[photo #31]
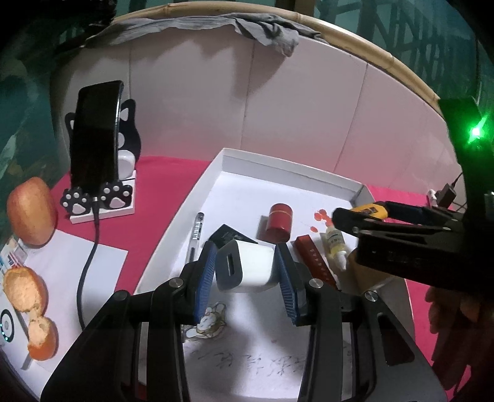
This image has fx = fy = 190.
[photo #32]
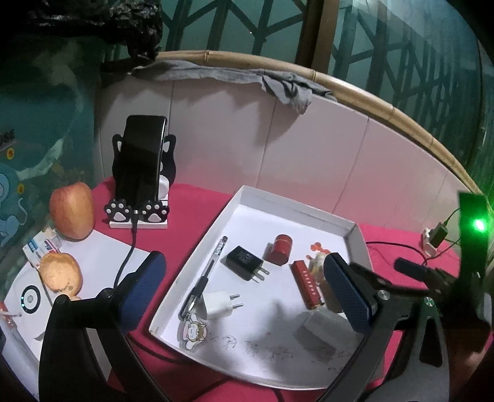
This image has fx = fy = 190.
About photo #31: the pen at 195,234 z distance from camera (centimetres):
20.2
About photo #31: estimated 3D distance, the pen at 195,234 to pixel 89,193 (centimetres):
14.5
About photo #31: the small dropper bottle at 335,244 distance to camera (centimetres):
20.0
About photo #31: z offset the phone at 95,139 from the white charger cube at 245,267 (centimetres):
8.7
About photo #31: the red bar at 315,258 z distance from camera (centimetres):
18.8
